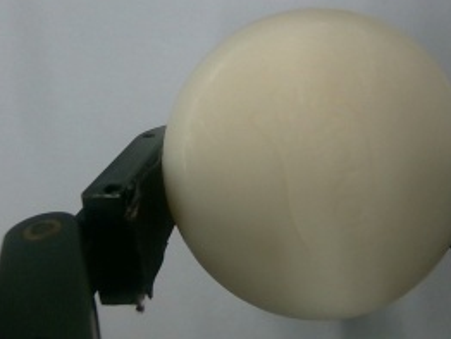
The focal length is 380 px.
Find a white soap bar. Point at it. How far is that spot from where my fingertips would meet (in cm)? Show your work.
Where the fingertips would meet: pixel (297, 154), depth ≈ 11.2 cm
White soap bar: pixel (317, 162), depth ≈ 6.0 cm
Ahead = object depth − fingertip depth = 6.0 − 11.2 = -5.2 cm
Right of the fingertips ≈ -0.1 cm
Down from the fingertips ≈ -0.2 cm
Straight-line distance = √(ahead² + right² + down²) = √((-5.2)² + (-0.1)² + (-0.2)²) = 5.2 cm
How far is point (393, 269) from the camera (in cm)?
6.4
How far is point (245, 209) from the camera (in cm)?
6.2
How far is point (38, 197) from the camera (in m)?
0.15
